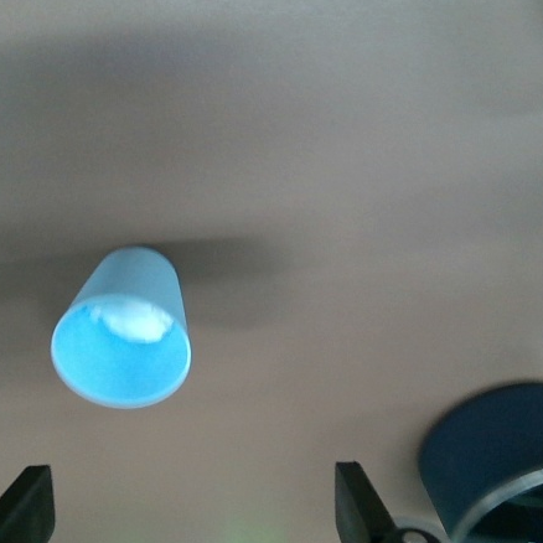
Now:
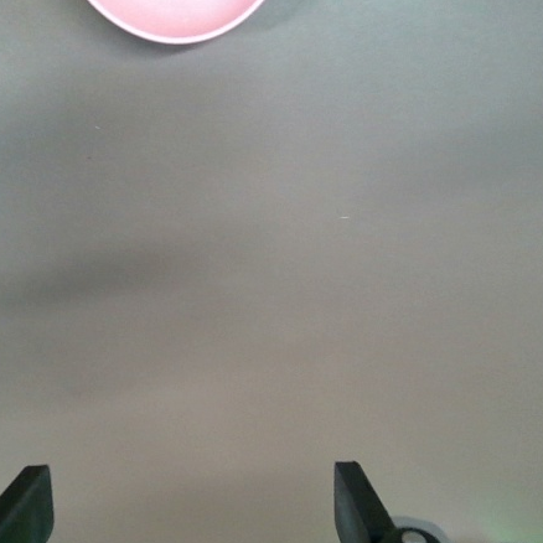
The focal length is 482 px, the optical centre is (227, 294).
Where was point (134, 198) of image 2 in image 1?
out of view
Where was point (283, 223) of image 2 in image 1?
out of view
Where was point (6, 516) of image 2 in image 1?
on the gripper
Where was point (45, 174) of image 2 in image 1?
out of view
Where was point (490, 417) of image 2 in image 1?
[171, 464]
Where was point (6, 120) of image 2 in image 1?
out of view
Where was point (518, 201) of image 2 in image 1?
[139, 224]
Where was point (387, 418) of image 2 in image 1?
[48, 455]
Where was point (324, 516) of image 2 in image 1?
out of view
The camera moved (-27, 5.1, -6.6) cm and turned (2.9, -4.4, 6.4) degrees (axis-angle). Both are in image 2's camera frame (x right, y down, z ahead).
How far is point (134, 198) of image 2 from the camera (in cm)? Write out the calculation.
In image 1: out of view, so can't triangulate
Depth ≈ 37.4 cm
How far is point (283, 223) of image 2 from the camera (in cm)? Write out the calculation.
In image 1: out of view, so can't triangulate
Depth ≈ 38.6 cm
